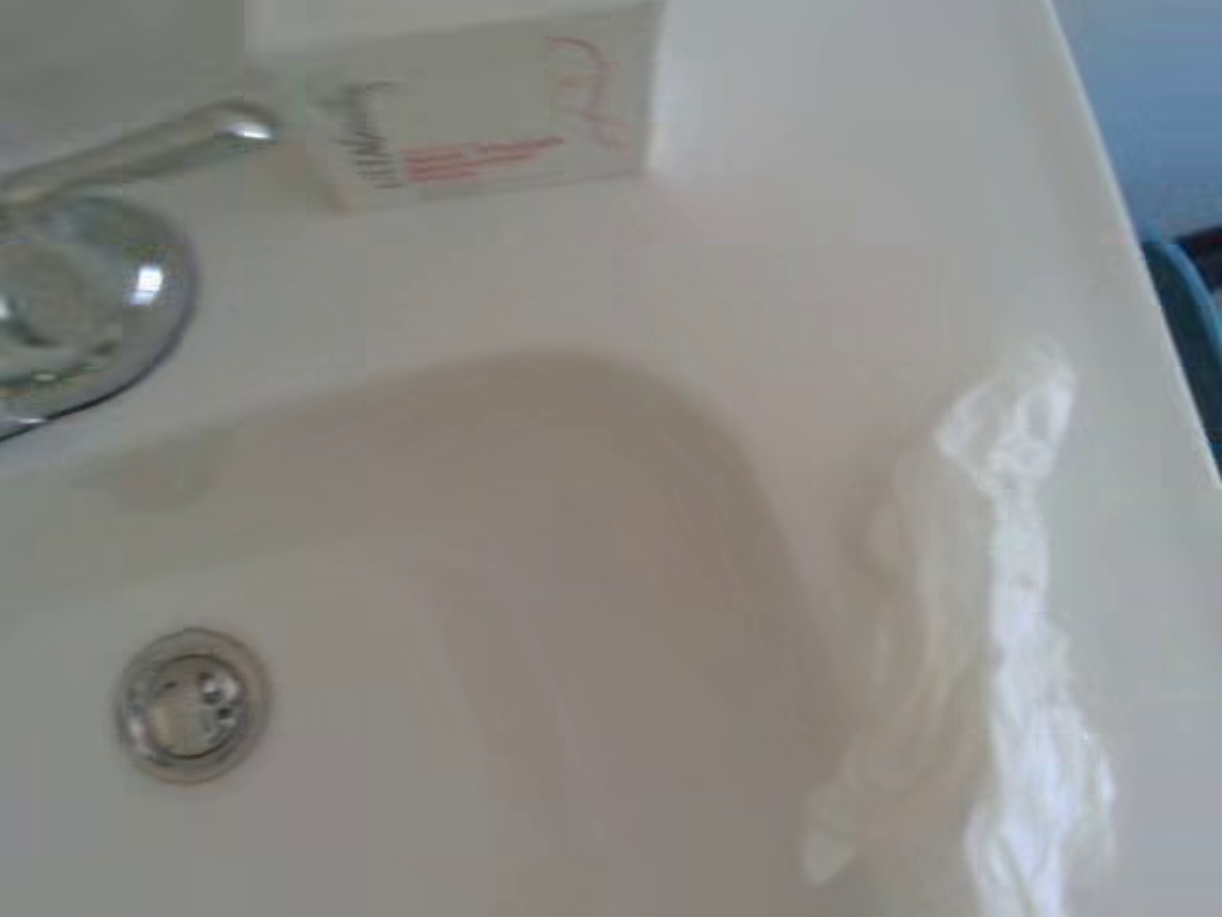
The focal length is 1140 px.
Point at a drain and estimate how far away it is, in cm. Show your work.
Location: (189, 702)
Opposite edges: (191, 627), (191, 782)
Apparent size = 782 - 627 = 155 px
True size ≈ 5.2 cm
Depth = focal length * true size / apparent size = 1140 * 5.2 / 155 = 38.2 cm
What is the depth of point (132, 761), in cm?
39.1
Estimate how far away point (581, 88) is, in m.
0.357
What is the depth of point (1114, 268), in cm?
39.2
